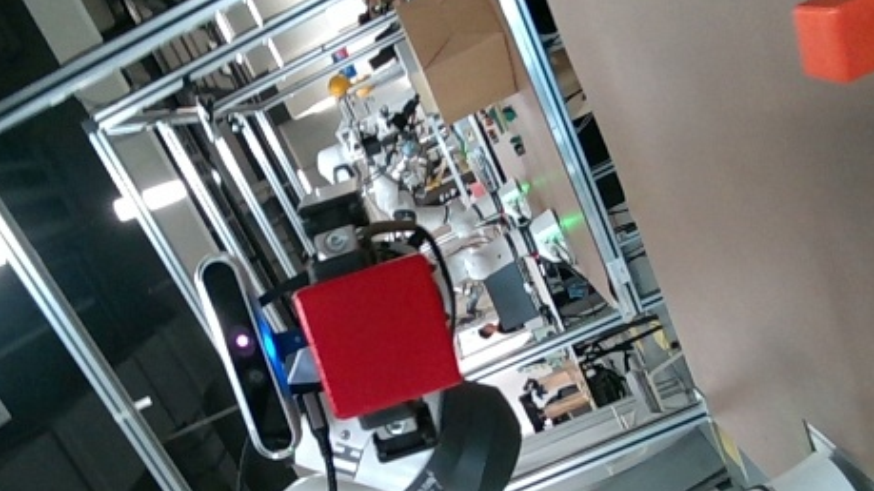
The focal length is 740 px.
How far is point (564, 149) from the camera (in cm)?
211.0
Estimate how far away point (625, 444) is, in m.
1.63
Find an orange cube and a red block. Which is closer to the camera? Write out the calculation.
Orange cube: at (855, 25), depth ~ 46.1 cm
Red block: at (370, 335), depth ~ 29.0 cm
Compare the depths: 29.0 < 46.1
Closer to the camera: red block
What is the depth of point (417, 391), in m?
0.29
